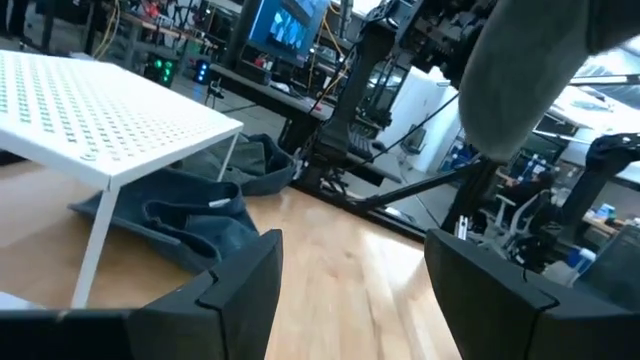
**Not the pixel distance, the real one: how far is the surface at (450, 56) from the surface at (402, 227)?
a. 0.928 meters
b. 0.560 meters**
b

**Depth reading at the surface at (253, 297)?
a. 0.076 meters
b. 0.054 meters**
a

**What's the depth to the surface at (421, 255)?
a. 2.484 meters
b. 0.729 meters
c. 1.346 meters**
b

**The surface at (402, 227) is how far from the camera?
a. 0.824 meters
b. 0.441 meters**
a

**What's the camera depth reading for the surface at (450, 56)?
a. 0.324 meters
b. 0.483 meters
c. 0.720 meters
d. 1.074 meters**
a

